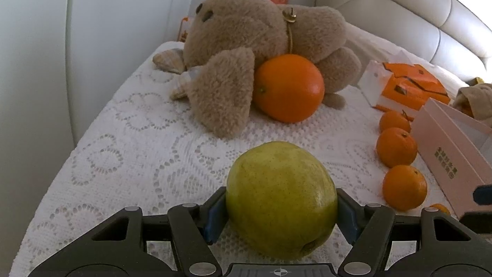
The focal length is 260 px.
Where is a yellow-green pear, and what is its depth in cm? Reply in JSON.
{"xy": [279, 196], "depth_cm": 11.0}
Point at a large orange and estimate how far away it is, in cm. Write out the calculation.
Location: (288, 87)
Edge pixels: (258, 66), (317, 109)
Span in the image = √((317 − 258)² + (109 − 66)²) = 73 px
Real span ≈ 7.2 cm
Depth = focal length × real span / span in the image = 260 × 7.2 / 73 = 25.6 cm
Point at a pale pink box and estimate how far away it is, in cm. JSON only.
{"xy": [450, 150], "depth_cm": 26.9}
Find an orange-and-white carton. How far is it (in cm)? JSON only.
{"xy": [408, 87], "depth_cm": 38.6}
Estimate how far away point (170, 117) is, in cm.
21.2
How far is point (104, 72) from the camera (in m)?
0.573
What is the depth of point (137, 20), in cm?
71.1
